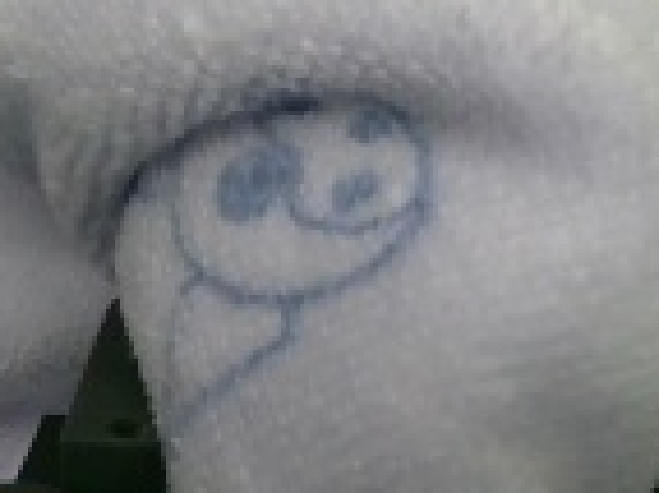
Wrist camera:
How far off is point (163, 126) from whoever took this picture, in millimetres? Depth: 71 millimetres.
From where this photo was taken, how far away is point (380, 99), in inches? Estimated at 2.6 inches.
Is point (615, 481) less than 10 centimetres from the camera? Yes
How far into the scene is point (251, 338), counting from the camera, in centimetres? The camera is 6.8 centimetres from point (251, 338).
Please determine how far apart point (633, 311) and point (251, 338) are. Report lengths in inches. About 1.0 inches apart.
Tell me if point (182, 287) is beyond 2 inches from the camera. Yes
